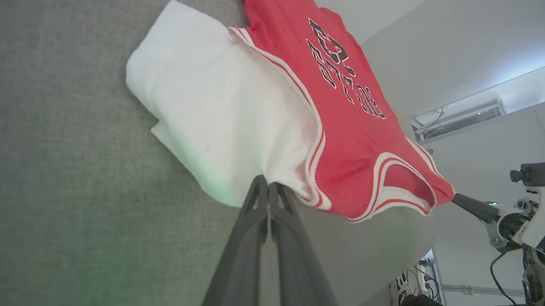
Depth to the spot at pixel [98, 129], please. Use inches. Estimated at 4.6 inches.
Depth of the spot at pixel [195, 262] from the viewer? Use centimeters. I'd estimate 14.0 centimeters.
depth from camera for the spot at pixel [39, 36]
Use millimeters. It's roughly 109 millimeters from the lens.
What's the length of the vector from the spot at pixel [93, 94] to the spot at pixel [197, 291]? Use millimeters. Somewhere around 137 millimeters.
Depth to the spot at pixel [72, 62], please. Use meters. Approximately 0.116 meters.
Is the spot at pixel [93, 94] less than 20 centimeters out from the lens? Yes.
